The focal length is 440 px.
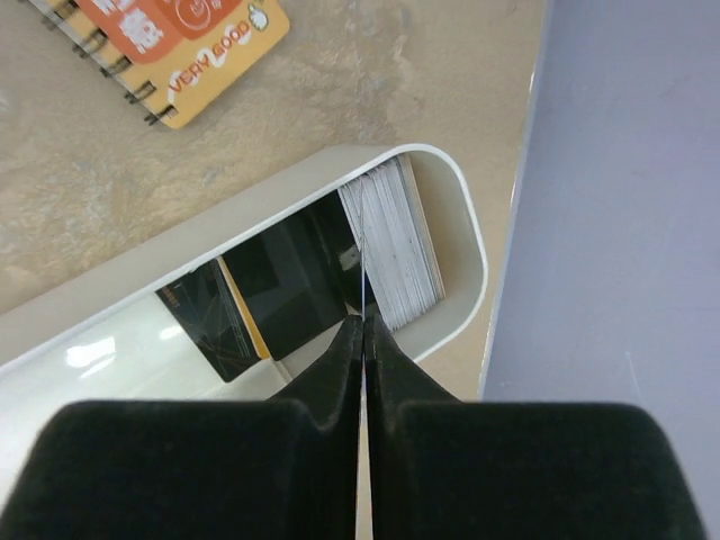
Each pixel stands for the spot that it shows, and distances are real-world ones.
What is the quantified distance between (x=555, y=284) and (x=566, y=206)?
0.065 meters

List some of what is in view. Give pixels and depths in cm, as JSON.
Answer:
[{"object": "white tray", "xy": [124, 281], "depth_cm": 17.1}]

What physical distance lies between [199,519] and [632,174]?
35.5cm

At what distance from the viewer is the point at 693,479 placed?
0.295 m

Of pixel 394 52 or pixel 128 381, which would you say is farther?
pixel 394 52

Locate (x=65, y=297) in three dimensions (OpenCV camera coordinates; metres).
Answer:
(-0.128, 0.009, 0.185)

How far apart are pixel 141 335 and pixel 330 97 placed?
165mm

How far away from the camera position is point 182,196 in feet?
0.737

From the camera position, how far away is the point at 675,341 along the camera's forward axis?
29.7 centimetres

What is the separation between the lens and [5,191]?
19.0 cm

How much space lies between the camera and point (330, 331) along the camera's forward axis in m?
0.257

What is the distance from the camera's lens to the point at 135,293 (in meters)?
0.153

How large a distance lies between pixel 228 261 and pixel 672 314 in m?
0.289

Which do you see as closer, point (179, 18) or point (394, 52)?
point (179, 18)

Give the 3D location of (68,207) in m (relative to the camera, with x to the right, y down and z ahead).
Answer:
(-0.139, -0.032, 0.203)

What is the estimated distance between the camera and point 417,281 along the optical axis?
236 mm

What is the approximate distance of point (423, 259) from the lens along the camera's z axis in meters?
0.234

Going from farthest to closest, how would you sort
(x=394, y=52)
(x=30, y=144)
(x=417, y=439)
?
(x=394, y=52)
(x=30, y=144)
(x=417, y=439)
